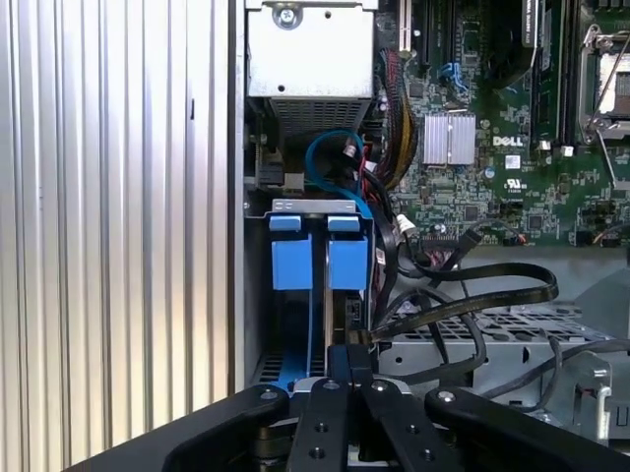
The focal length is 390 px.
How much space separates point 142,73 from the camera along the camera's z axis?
0.353 m

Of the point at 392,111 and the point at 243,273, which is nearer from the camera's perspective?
the point at 243,273

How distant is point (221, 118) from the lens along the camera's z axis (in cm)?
35.7

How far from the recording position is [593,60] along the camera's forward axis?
333 millimetres

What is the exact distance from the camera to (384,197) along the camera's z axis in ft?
0.865

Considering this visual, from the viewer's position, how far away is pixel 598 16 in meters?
0.331

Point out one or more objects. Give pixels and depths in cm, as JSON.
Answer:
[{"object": "disk", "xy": [349, 266], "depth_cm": 20.6}, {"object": "perforated cage", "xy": [492, 339], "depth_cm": 27.4}]

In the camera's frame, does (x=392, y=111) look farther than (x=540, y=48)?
No

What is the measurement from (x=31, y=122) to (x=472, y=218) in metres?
0.408

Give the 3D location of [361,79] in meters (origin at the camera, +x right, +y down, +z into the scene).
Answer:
(0.023, -0.080, 0.192)

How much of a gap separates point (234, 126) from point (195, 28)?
8.90 inches

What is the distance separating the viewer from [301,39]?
0.191 meters

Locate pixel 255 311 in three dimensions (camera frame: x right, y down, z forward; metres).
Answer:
(-0.040, 0.047, 0.258)

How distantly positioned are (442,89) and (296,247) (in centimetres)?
22.0

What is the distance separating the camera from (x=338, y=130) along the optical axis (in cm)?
25.3

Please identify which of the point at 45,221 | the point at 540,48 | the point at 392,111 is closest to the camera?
the point at 392,111

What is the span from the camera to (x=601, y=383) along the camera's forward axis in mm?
211

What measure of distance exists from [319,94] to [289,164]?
0.290 ft
